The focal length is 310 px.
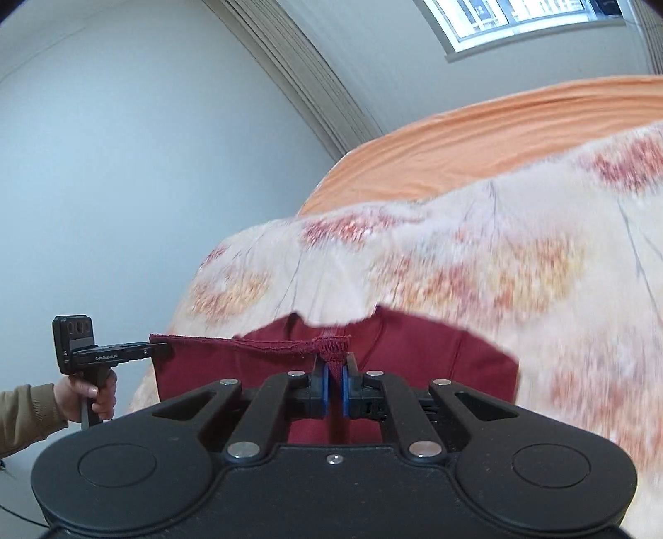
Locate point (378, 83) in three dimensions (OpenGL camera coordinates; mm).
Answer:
(294, 1523, -1970)

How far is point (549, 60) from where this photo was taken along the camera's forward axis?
1.275m

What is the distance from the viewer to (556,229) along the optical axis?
0.316 metres

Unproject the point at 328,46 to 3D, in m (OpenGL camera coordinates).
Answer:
(-0.081, 1.792, -1.822)

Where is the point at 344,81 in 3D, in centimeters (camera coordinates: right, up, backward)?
(3.6, 157.0, -201.5)

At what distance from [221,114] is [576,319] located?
2.202 metres

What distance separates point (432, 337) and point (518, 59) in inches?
87.08

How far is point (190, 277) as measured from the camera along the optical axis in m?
1.603

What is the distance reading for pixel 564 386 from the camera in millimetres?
205

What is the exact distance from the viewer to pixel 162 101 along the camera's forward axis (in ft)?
4.691

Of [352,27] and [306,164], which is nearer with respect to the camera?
[352,27]

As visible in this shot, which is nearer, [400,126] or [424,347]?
[424,347]

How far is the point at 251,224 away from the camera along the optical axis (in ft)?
6.380

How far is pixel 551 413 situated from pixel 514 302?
13.8 cm

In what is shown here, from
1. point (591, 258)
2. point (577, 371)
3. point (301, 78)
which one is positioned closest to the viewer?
point (577, 371)

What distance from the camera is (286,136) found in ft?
7.243

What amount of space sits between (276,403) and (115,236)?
1.659 m

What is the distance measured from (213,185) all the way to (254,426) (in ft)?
6.384

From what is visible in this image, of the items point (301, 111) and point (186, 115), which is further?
point (301, 111)

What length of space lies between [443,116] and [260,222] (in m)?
1.381

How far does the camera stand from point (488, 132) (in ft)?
2.568

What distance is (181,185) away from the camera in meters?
1.566

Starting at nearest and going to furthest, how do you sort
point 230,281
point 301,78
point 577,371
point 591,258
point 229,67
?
point 577,371, point 591,258, point 230,281, point 229,67, point 301,78
